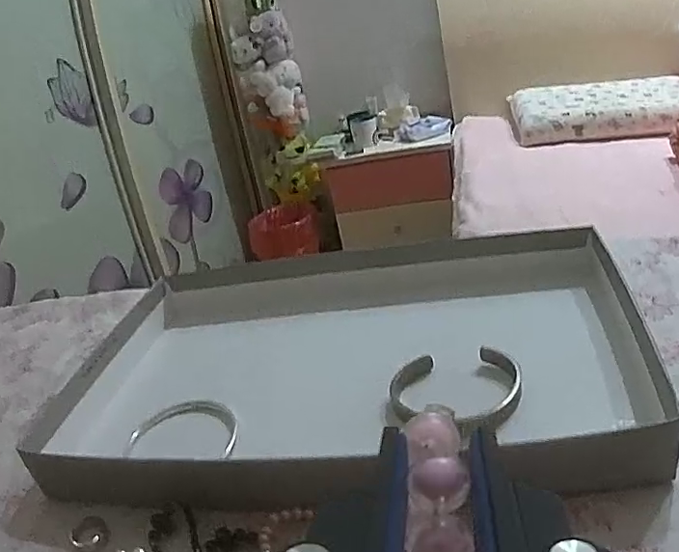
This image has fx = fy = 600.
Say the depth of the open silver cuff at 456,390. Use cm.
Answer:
approx. 30 centimeters
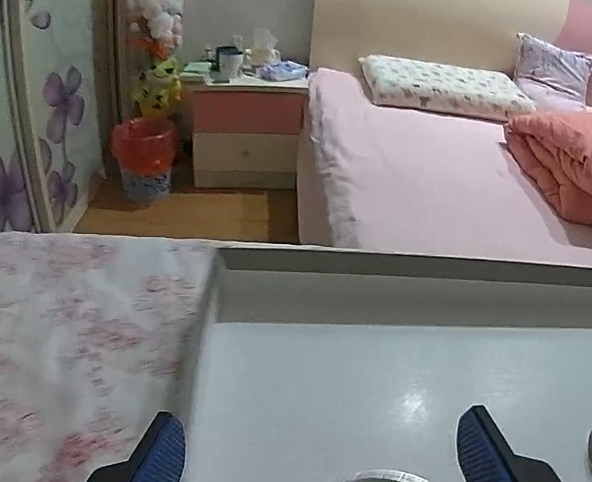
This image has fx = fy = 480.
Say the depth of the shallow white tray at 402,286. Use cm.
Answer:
approx. 28 centimeters
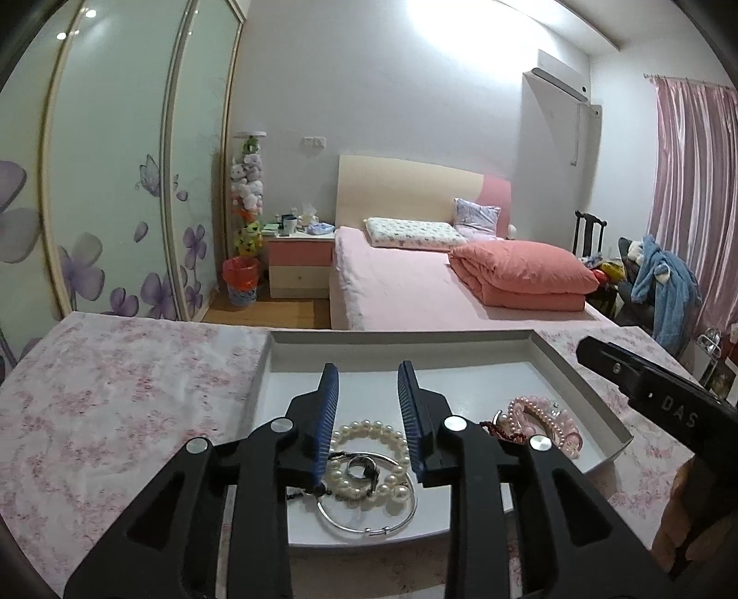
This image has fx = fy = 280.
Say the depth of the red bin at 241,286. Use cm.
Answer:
approx. 178 centimeters
